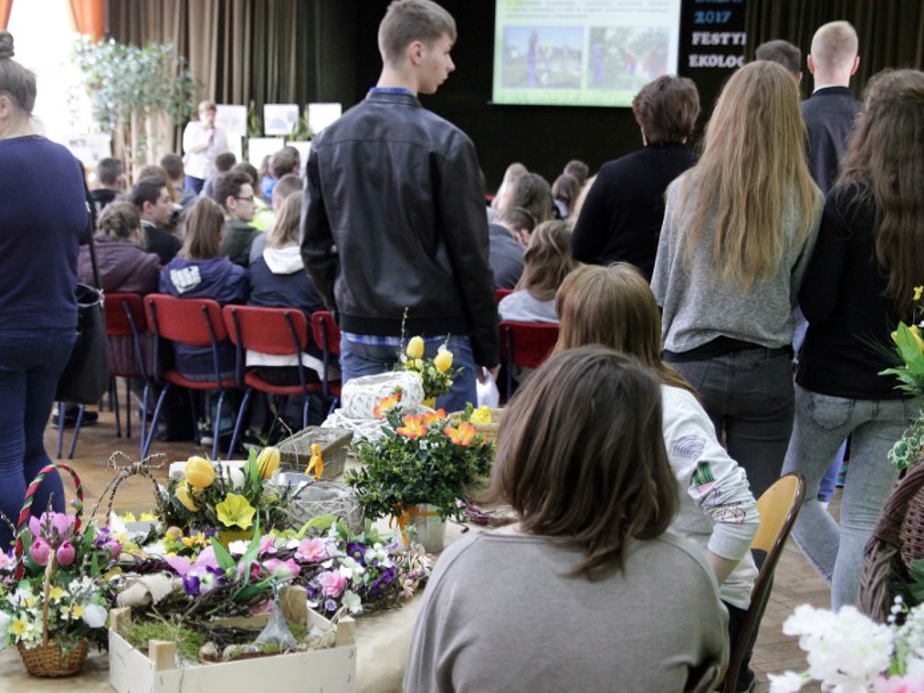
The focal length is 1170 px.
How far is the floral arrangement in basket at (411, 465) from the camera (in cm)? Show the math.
Opposite edges: (353, 455), (493, 455)
Real size ≈ 25.1 cm
Size in the image = 493 - 353 = 140 px
Distance from the camera = focal length · real size / size in the image = 1170 · 25.1 / 140 = 209.8 cm
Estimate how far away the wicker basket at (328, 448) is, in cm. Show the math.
Opposite edges: (276, 446), (349, 446)
Real size ≈ 15.3 cm
Size in the image = 349 - 276 = 73 px
Distance from the camera = focal length · real size / size in the image = 1170 · 15.3 / 73 = 245.2 cm
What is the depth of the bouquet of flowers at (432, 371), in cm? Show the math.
Opposite edges: (423, 338), (423, 404)
Real size ≈ 15.1 cm
Size in the image = 404 - 338 = 66 px
Distance from the camera = focal length · real size / size in the image = 1170 · 15.1 / 66 = 267.7 cm
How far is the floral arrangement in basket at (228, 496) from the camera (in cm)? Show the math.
Opposite edges: (157, 510), (285, 495)
Real size ≈ 21.6 cm
Size in the image = √((285 - 157)² + (510 - 495)²) = 129 px
Distance from the camera = focal length · real size / size in the image = 1170 · 21.6 / 129 = 195.9 cm
